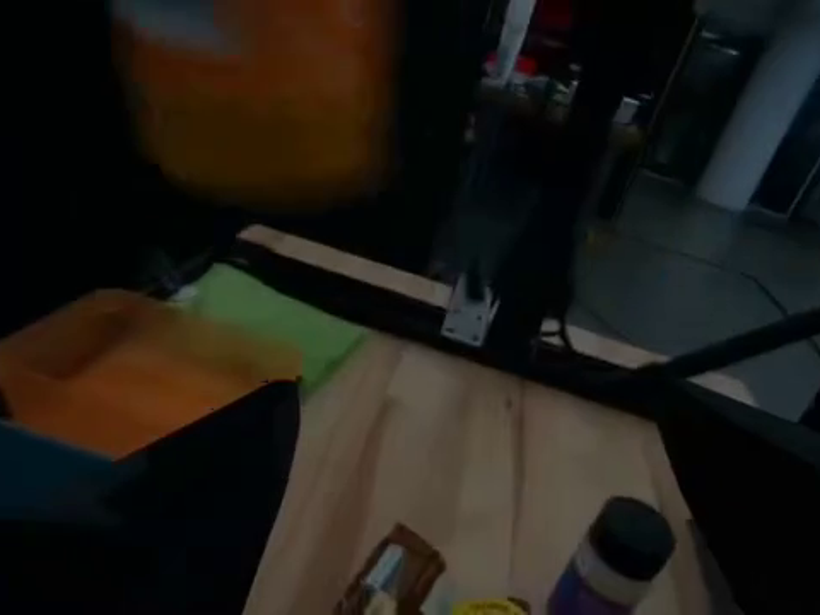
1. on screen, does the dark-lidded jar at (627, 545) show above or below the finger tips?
below
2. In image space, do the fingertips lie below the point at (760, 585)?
no
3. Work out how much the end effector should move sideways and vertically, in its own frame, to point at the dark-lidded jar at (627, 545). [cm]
9.9 right, 17.7 down
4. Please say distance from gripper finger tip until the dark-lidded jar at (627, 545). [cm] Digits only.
25.5
